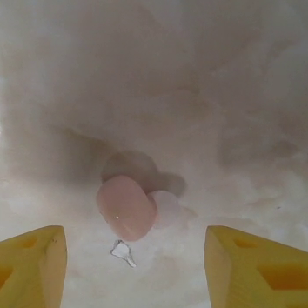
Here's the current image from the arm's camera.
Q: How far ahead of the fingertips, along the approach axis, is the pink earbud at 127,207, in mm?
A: Around 7 millimeters
